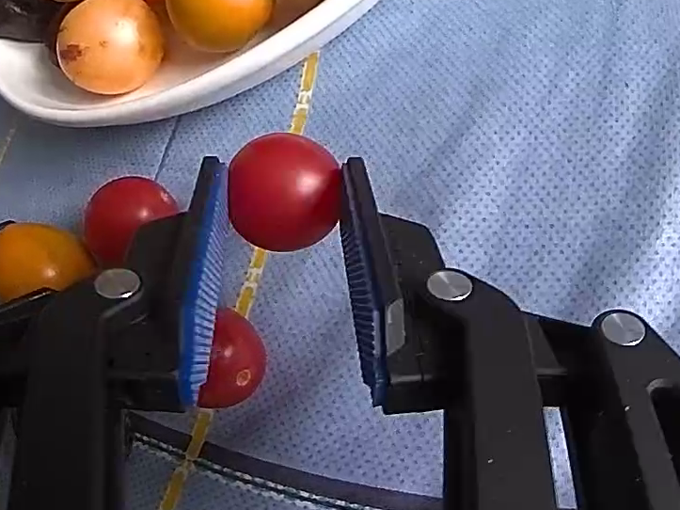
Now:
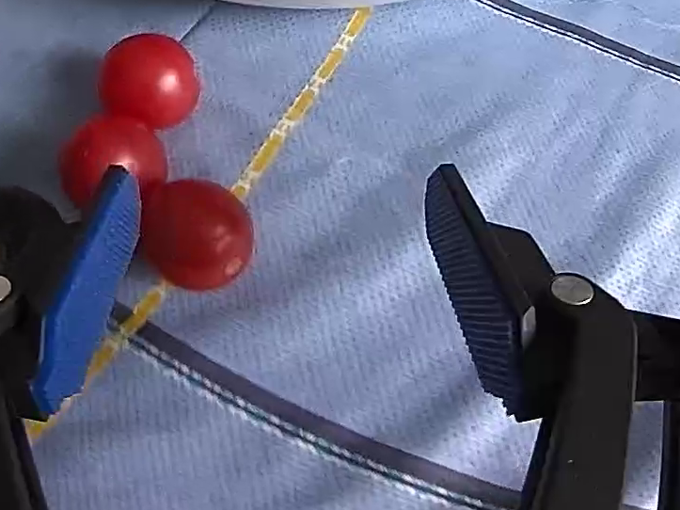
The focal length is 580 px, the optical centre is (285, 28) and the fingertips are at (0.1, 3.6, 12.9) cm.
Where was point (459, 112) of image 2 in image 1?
[436, 122]
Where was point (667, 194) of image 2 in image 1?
out of view
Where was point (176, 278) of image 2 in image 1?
[203, 404]
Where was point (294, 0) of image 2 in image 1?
[242, 82]
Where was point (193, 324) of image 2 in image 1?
[242, 432]
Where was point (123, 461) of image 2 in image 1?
out of view
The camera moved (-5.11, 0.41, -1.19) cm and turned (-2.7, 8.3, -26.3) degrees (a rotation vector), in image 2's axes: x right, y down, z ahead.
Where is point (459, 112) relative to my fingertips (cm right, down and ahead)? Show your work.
In image 1: (436, 122)
Lens distortion: small
With the camera's turn undone = (436, 122) rotated by (2.7, -8.3, 26.3) degrees = (302, 130)
Parallax in x = 302 − 459 = -157 px
Pixels from centre = 302 − 285 = 17 px
Depth = (focal length × move right − pixels from centre × move ahead) / parallax = (580 × (-5.11) − 17 × (-1.19)) / (-157) = (-2963.8 − (-20.23)) / (-157) = -2943.57 / (-157) = 18.7 cm
Right of the camera ≈ 5.8 cm
Down from the camera ≈ 2.8 cm
Offset = (right, down, depth) − fingertips = (5.8, 2.8, 18.7) − (0.1, 3.6, 12.9) = (5.7, -0.8, 5.8) cm
Between the fingers? no
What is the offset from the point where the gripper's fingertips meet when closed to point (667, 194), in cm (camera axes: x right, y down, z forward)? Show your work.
In image 1: out of view, so can't triangulate
Depth by eye ≈ 15.3 cm
Right of the camera ≈ 12.4 cm
Down from the camera ≈ 5.4 cm
Offset = (right, down, depth) − fingertips = (12.4, 5.4, 15.3) − (0.1, 3.6, 12.9) = (12.3, 1.8, 2.4) cm
Between the fingers? no
